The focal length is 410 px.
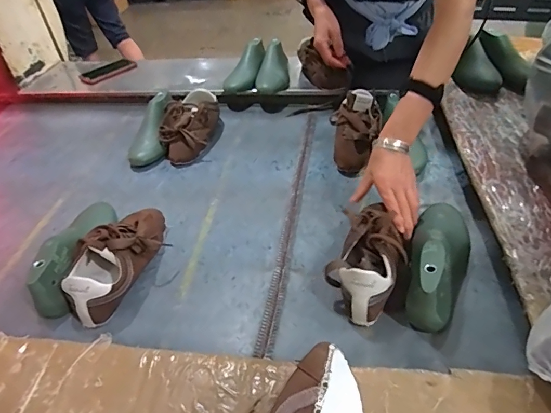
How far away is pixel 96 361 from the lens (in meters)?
0.511

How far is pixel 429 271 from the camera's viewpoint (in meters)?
0.523

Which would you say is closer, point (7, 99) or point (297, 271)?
point (297, 271)

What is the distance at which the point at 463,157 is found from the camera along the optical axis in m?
0.794

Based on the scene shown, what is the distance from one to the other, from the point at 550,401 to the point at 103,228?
25.50 inches

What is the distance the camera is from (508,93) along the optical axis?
0.943m

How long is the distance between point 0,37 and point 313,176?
104.3 cm

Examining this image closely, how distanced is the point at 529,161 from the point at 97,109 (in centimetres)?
108.9

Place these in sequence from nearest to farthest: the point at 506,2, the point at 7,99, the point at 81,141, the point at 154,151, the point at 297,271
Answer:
the point at 297,271
the point at 154,151
the point at 81,141
the point at 7,99
the point at 506,2

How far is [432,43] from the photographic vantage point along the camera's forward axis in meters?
0.662

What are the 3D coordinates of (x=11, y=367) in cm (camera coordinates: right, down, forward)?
(-33.5, 20.4, 51.5)

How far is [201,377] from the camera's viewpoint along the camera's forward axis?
481 millimetres

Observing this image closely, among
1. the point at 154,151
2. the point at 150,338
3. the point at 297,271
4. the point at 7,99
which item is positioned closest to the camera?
the point at 150,338

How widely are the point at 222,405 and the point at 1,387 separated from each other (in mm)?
280

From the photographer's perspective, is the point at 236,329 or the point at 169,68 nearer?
the point at 236,329

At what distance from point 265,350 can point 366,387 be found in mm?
153

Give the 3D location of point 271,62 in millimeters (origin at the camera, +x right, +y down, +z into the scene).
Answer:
(-11, -395, 1112)

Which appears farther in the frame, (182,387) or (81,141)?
(81,141)

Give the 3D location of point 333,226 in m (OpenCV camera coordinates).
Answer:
(0.103, 0.036, 0.719)

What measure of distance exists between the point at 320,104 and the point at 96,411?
851 millimetres

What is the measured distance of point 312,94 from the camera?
1.080m

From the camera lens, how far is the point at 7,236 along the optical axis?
31.26 inches

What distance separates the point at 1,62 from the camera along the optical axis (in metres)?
1.231
